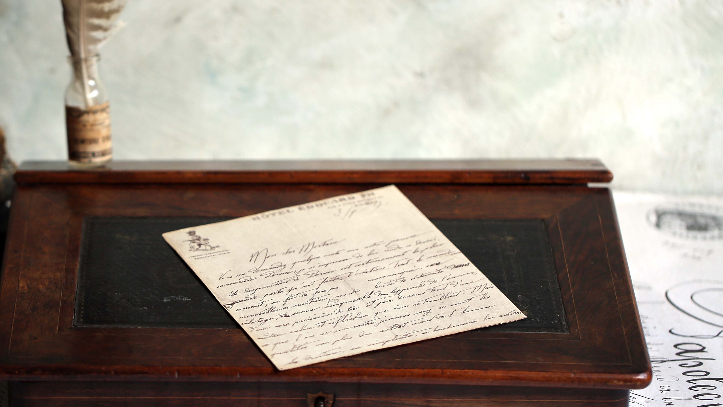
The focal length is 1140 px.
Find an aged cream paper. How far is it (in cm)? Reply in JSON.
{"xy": [342, 277], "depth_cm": 66.7}
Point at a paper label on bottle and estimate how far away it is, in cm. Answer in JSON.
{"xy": [89, 133], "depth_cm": 74.9}
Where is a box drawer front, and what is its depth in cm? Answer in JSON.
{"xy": [301, 406], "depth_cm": 63.0}
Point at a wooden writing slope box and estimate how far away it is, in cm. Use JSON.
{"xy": [212, 374], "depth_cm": 60.6}
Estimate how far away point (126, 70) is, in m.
0.940
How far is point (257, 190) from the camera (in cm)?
74.1
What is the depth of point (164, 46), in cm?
93.2
